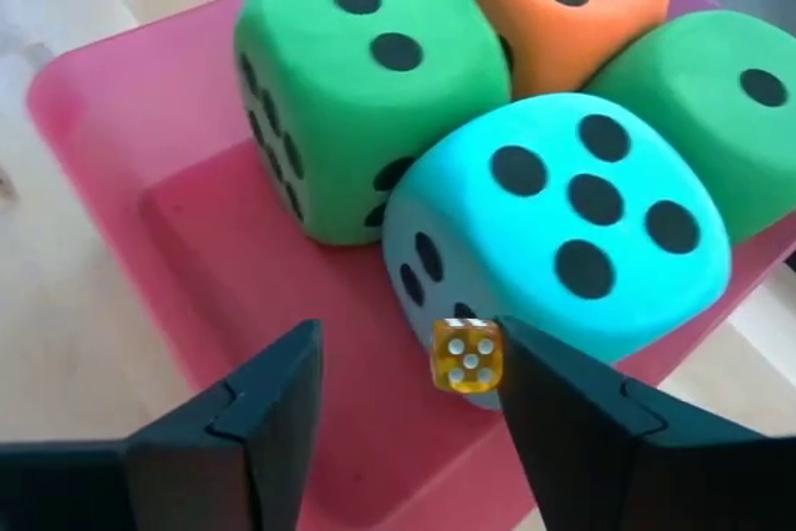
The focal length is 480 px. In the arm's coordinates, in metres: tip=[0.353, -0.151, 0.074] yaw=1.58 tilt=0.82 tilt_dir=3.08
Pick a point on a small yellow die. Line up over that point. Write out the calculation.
Small yellow die: at (468, 356)
Going straight down, the gripper lands at: (418, 345)
Offset right in the picture ≈ 0.010 m
Offset up in the picture ≈ -0.004 m
Picture right, in the arm's axes = (cos(yaw), sin(yaw)) = (cos(1.58), sin(1.58)) = (-0.009, 1.000)
Picture up, in the arm's axes = (-sin(yaw), cos(yaw)) = (-1.000, -0.009)
Move = offset right × picture right + offset up × picture up = 0.010 × (-0.009, 1.000) + (-0.004) × (-1.000, -0.009) = (0.004, 0.010) m
New position = tip + move = (0.353, -0.151) + (0.004, 0.010) = (0.357, -0.141) m
Length of the move = √(0.004² + 0.010²) = 0.011 m
Lined up already (within 0.02 m)? 0.011 < 0.02, so yes
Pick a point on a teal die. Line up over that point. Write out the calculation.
Teal die: at (568, 207)
Going straight down, the gripper lands at: (418, 345)
Offset right in the picture ≈ 0.044 m
Offset up in the picture ≈ 0.041 m
Picture right, in the arm's axes = (cos(yaw), sin(yaw)) = (cos(1.58), sin(1.58)) = (-0.009, 1.000)
Picture up, in the arm's axes = (-sin(yaw), cos(yaw)) = (-1.000, -0.009)
Move = offset right × picture right + offset up × picture up = 0.044 × (-0.009, 1.000) + 0.041 × (-1.000, -0.009) = (-0.041, 0.044) m
New position = tip + move = (0.353, -0.151) + (-0.041, 0.044) = (0.312, -0.107) m
Length of the move = √((-0.041)² + 0.044²) = 0.060 m
Lined up already (within 0.02 m)? 0.060 ≥ 0.02, so no
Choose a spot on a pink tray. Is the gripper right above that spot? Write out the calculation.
Pink tray: at (81, 102)
Going straight down, the gripper lands at: (418, 345)
Offset right in the picture ≈ -0.105 m
Offset up in the picture ≈ 0.085 m
Picture right, in the arm's axes = (cos(yaw), sin(yaw)) = (cos(1.58), sin(1.58)) = (-0.009, 1.000)
Picture up, in the arm's axes = (-sin(yaw), cos(yaw)) = (-1.000, -0.009)
Move = offset right × picture right + offset up × picture up = -0.105 × (-0.009, 1.000) + 0.085 × (-1.000, -0.009) = (-0.084, -0.106) m
New position = tip + move = (0.353, -0.151) + (-0.084, -0.106) = (0.269, -0.257) m
Length of the move = √((-0.084)² + (-0.106)²) = 0.135 m
Lined up (within 0.02 m)? 0.135 ≥ 0.02, so no
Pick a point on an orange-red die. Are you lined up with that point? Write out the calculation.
Orange-red die: at (568, 36)
Going straight down, the gripper lands at: (418, 345)
Offset right in the picture ≈ 0.058 m
Offset up in the picture ≈ 0.113 m
Picture right, in the arm's axes = (cos(yaw), sin(yaw)) = (cos(1.58), sin(1.58)) = (-0.009, 1.000)
Picture up, in the arm's axes = (-sin(yaw), cos(yaw)) = (-1.000, -0.009)
Move = offset right × picture right + offset up × picture up = 0.058 × (-0.009, 1.000) + 0.113 × (-1.000, -0.009) = (-0.114, 0.057) m
New position = tip + move = (0.353, -0.151) + (-0.114, 0.057) = (0.239, -0.094) m
Length of the move = √((-0.114)² + 0.057²) = 0.127 m
Lined up (within 0.02 m)? 0.127 ≥ 0.02, so no
